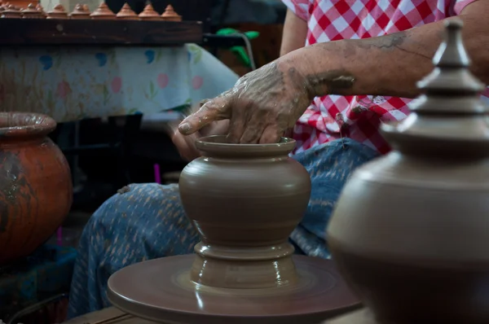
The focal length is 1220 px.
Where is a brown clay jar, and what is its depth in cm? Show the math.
Location: (244, 212)
Edge pixels: (244, 146), (244, 287)
Apparent size = 287 - 146 = 141 px
Real size ~ 19.5 cm
Depth = focal length * real size / apparent size = 1220 * 19.5 / 141 = 168.7 cm
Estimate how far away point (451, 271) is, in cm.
123.1
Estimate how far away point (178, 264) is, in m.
1.799
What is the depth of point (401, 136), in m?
1.267
